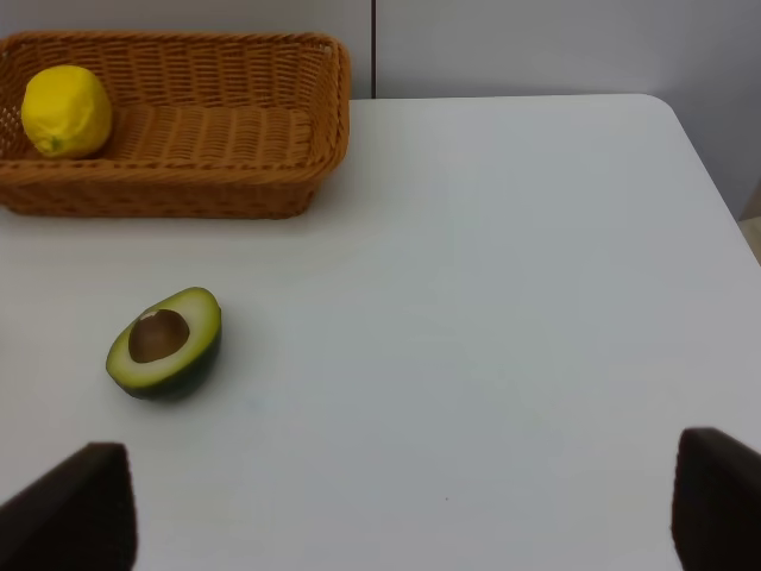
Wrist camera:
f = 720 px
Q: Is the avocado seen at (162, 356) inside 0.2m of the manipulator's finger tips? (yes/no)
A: No
